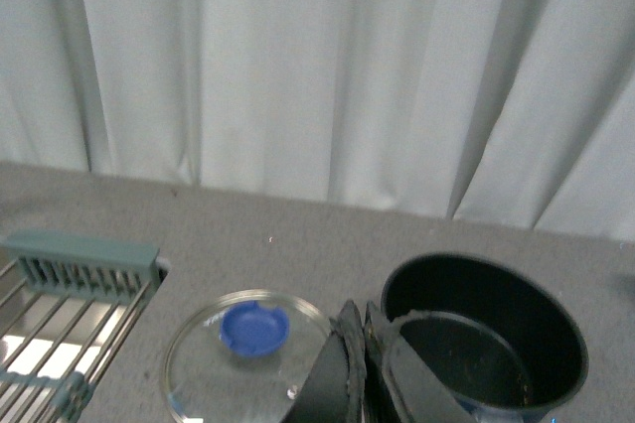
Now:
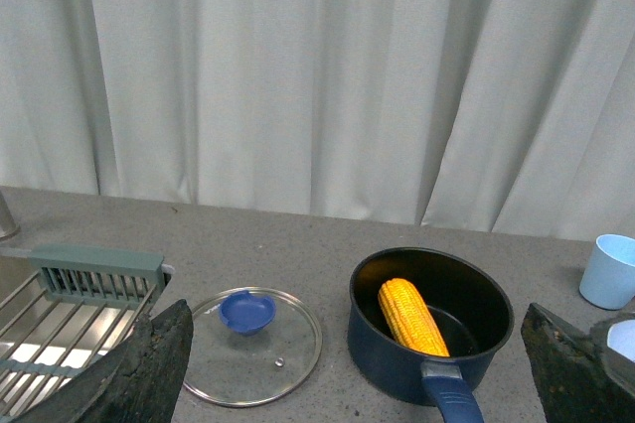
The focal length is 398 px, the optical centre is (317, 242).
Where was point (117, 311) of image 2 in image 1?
[108, 306]
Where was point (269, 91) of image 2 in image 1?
[286, 56]
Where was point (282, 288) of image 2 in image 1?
[295, 291]
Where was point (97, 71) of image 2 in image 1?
[83, 27]
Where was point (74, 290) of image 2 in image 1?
[57, 282]
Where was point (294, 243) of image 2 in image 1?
[309, 237]
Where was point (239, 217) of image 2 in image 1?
[247, 204]
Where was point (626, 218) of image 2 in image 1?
out of view
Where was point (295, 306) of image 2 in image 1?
[311, 318]
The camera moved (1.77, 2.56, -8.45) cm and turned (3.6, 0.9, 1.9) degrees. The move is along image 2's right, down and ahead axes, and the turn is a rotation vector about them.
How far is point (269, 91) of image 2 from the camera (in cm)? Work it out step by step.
Same point in image 1: (286, 56)
Lens distortion: small
Corrected for the turn = (286, 56) rotated by (-3.6, -0.9, -1.9) degrees = (275, 87)
Disparity in x = 275 - 269 = 6 px, too small to triangulate
Depth ~ 59.8 cm
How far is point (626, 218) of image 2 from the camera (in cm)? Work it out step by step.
Same point in image 1: out of view, so can't triangulate
Depth ~ 67.0 cm
